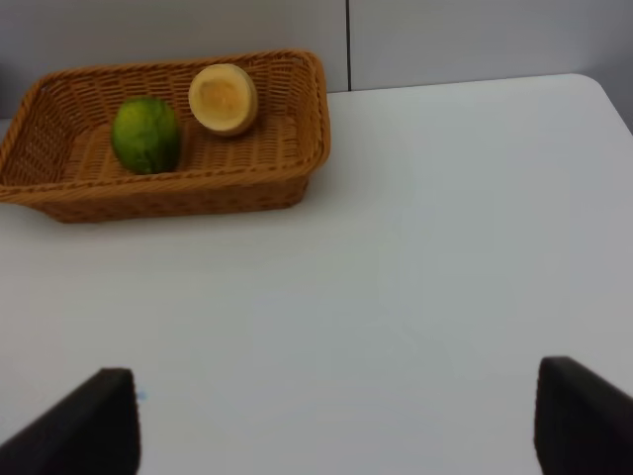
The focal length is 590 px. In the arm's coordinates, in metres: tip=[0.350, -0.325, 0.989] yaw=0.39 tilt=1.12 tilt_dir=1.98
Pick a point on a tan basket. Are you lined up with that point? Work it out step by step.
Tan basket: pixel (297, 179)
Going straight down, the gripper lands: below the image
Gap right in the image ≈ -0.027 m
Gap up in the image ≈ 0.313 m
Image right, in the arm's axes = (cos(yaw), sin(yaw)) = (cos(0.39), sin(0.39)) = (0.925, 0.380)
Image up, in the arm's axes = (-sin(yaw), cos(yaw)) = (-0.380, 0.925)
Move = gap right × image right + gap up × image up = -0.027 × (0.925, 0.380) + 0.313 × (-0.380, 0.925) = (-0.144, 0.279) m
Target = tip + move = (0.350, -0.325) + (-0.144, 0.279) = (0.206, -0.046) m
Distance to move = √((-0.144)² + 0.279²) = 0.314 m
Lined up (within 0.02 m)? 0.314 ≥ 0.02, so no
